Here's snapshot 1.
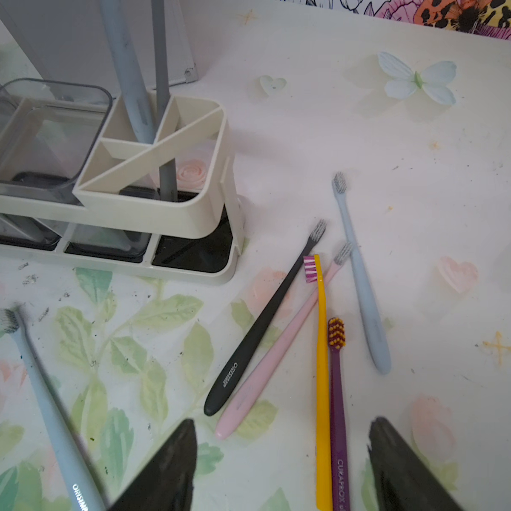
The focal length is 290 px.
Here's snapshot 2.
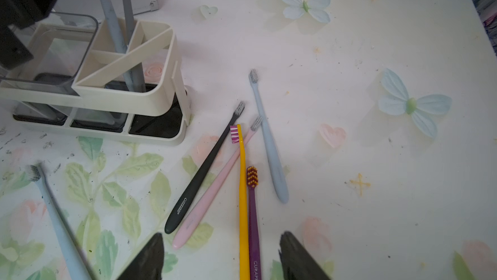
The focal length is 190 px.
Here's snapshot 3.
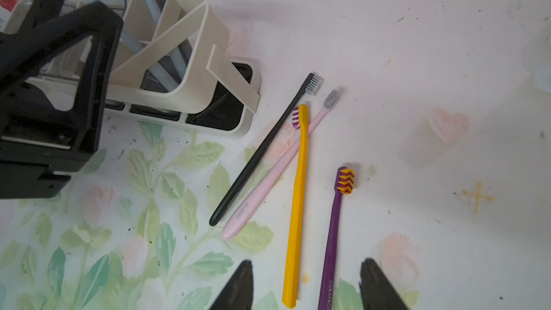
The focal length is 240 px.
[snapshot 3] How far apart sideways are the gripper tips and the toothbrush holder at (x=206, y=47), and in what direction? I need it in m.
left: 0.079

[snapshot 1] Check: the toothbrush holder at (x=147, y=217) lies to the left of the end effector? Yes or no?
Yes.

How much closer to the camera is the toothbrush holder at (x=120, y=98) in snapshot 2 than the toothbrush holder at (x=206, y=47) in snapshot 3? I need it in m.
0.026

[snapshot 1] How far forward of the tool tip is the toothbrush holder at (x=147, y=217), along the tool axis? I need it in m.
0.099

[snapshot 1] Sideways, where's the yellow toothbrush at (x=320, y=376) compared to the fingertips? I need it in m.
right: 0.028

